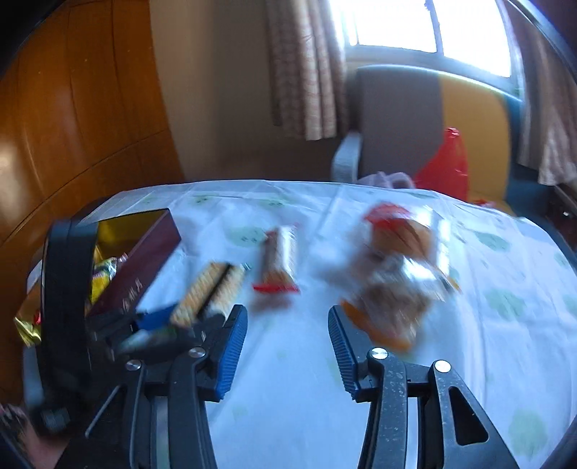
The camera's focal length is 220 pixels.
Point to a bagged pastry.
(393, 299)

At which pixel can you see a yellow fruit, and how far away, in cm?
This photo doesn't show any yellow fruit.

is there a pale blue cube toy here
no

